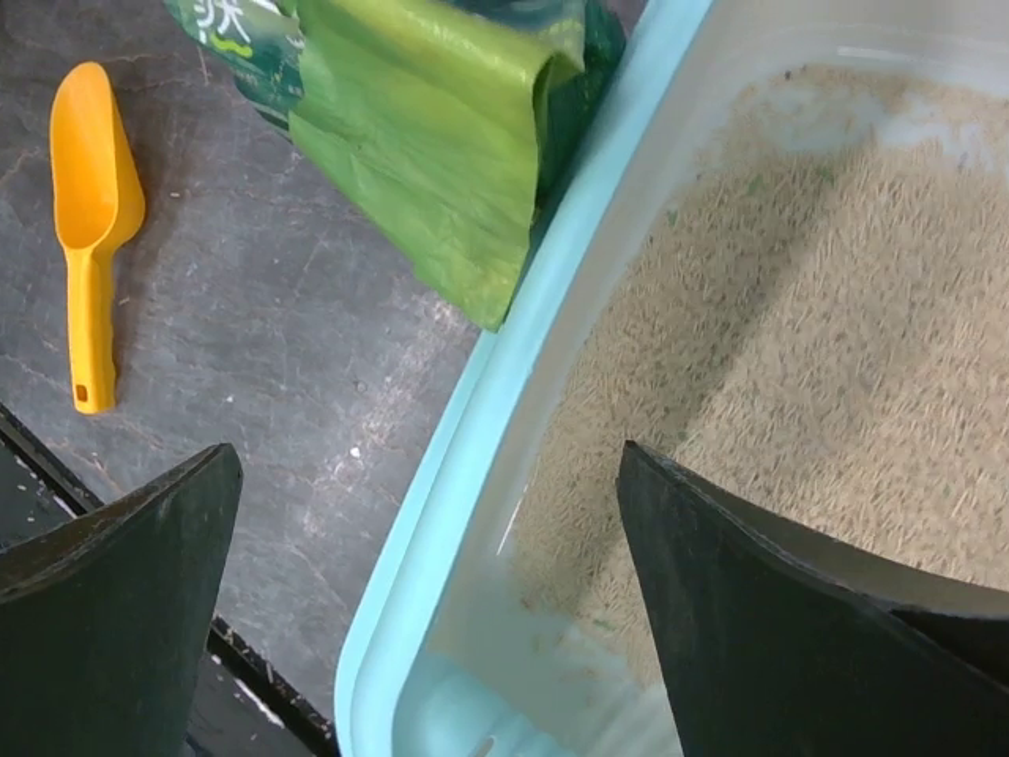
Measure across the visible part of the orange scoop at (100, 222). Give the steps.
Real size ≈ 22.6 cm
Edge pixels: (89, 63), (113, 405)
Size in pixels = √((113 − 89)² + (405 − 63)²) = 343 px
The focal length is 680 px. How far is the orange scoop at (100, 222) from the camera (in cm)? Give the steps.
Depth = focal length × real size / size in pixels = 680 × 22.6 / 343 = 44.8 cm
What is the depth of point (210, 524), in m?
0.132
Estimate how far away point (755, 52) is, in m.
0.346
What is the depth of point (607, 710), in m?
0.366
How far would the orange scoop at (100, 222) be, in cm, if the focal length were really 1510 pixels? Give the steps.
Depth = focal length × real size / size in pixels = 1510 × 22.6 / 343 = 99.5 cm
